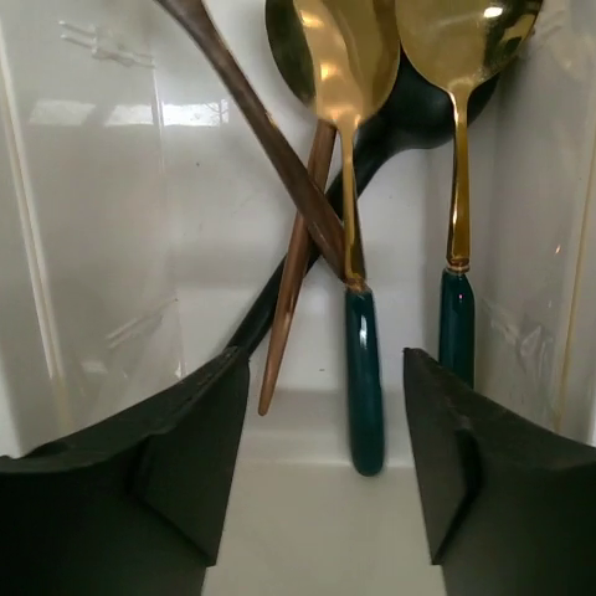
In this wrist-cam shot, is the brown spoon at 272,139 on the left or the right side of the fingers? left
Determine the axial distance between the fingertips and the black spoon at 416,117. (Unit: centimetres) ~5.7 centimetres
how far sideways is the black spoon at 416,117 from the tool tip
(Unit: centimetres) right by 2.9 centimetres
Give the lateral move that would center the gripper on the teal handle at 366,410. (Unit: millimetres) right by 16 millimetres
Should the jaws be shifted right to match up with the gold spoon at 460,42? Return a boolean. true
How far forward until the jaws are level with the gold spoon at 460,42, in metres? ~0.050 metres
